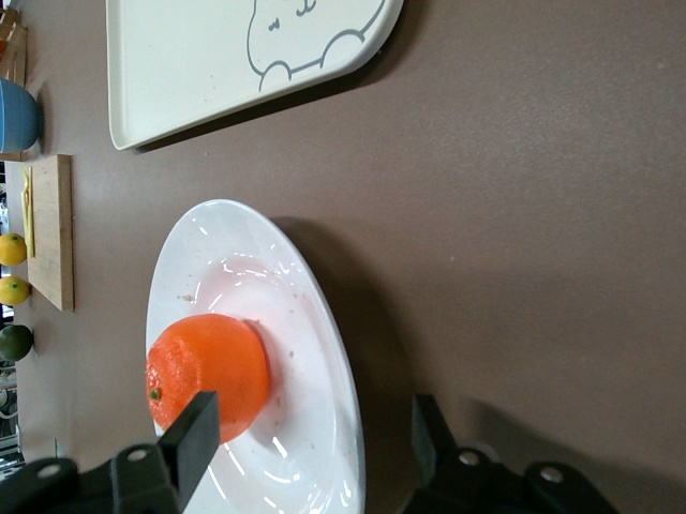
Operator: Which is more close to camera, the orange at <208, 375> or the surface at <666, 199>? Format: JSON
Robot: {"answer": "surface at <666, 199>"}
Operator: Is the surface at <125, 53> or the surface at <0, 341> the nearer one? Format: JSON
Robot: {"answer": "surface at <125, 53>"}
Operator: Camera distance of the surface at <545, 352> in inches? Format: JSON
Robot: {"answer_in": 5.5}
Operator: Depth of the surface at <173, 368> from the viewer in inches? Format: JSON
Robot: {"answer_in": 8.6}
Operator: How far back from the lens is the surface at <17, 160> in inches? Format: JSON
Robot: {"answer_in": 38.0}
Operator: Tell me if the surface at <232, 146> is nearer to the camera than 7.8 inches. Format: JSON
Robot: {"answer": false}
